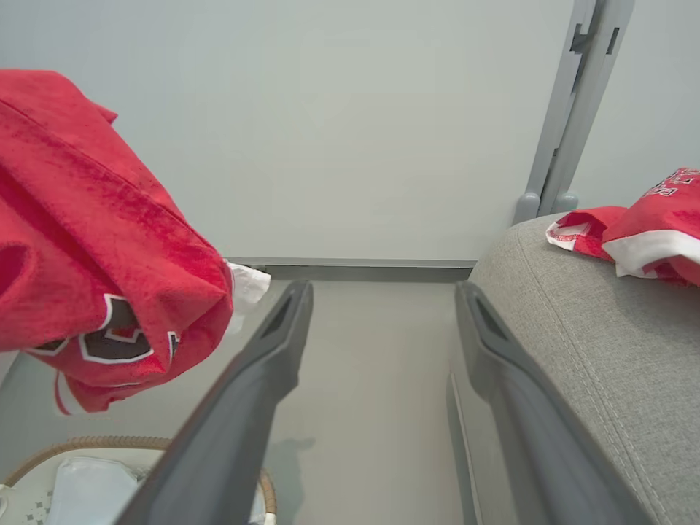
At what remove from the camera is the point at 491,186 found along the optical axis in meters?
0.630

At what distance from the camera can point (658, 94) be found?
511 mm

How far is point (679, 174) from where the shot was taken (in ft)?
0.829

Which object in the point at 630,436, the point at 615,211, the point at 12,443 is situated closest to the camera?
the point at 630,436

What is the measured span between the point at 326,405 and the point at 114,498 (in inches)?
11.46

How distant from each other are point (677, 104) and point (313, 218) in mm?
637

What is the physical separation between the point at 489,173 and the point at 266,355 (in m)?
0.623

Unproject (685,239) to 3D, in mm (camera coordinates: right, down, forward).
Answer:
(199, -14, 196)

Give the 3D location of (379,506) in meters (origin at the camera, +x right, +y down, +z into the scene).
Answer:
(0.039, 0.321, 0.463)

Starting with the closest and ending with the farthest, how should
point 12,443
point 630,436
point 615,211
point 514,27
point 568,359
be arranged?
point 630,436 < point 568,359 < point 615,211 < point 514,27 < point 12,443

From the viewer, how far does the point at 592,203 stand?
2.076 ft

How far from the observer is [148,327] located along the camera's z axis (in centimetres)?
18.8

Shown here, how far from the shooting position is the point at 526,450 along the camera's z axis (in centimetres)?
6.0

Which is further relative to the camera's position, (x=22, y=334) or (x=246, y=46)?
(x=246, y=46)

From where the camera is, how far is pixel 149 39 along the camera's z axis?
21.06 inches

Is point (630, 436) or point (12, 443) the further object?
point (12, 443)

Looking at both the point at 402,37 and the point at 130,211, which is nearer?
the point at 130,211

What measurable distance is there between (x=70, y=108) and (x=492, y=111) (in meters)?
0.546

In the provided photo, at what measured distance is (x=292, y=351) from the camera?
0.294ft

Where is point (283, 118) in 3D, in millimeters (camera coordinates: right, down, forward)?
(-108, -236, 592)

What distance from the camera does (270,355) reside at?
0.271ft

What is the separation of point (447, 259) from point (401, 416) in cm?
33.0

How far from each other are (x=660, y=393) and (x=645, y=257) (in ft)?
0.283
